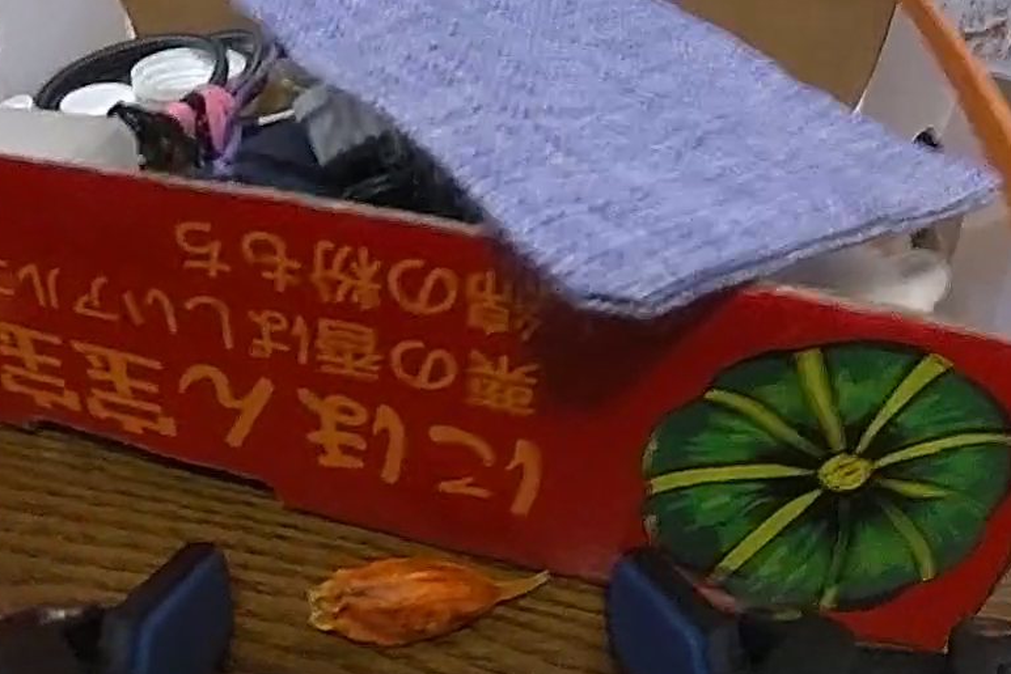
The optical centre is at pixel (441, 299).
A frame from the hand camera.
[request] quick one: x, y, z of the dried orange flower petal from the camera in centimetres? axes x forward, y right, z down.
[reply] (15.7, 0.0, 4.3)
